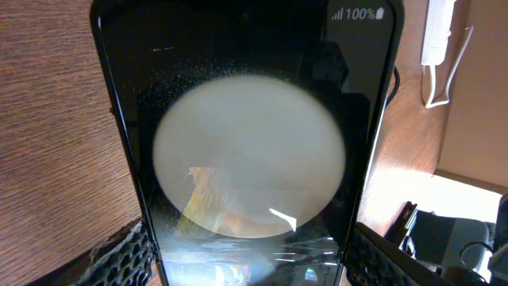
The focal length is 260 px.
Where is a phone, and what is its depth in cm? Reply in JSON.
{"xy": [311, 48], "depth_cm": 6.4}
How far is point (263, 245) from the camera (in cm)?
9.1
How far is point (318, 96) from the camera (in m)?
0.069
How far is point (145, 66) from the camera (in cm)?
6.6
